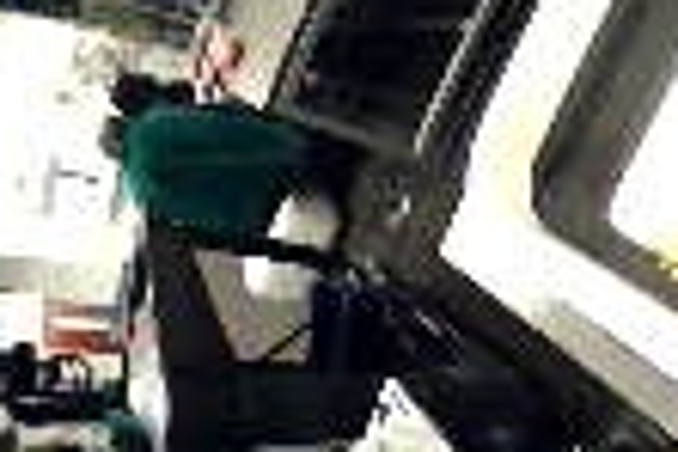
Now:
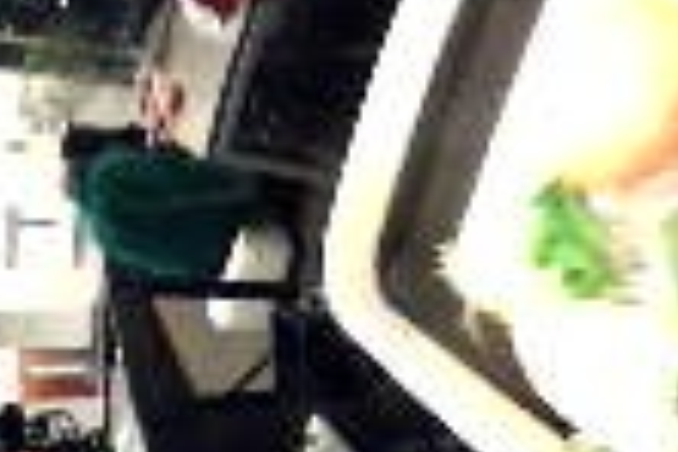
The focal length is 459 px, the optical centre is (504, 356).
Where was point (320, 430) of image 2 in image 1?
[399, 402]
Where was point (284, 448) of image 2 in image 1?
[329, 425]
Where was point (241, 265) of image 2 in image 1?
[287, 227]
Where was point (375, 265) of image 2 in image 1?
[530, 182]
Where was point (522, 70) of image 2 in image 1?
out of view
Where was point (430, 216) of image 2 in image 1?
[598, 137]
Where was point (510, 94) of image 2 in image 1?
out of view
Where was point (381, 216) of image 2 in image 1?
[548, 120]
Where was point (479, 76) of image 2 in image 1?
out of view
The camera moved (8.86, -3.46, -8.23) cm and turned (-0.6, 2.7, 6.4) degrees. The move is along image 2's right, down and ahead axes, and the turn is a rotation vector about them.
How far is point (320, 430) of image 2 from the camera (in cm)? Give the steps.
Match in image 1: (399, 402)
Lens distortion: too large to triangulate
Depth ≈ 45.5 cm
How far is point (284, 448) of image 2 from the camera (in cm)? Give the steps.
Match in image 1: (329, 425)
Lens distortion: too large to triangulate
Depth ≈ 62.3 cm
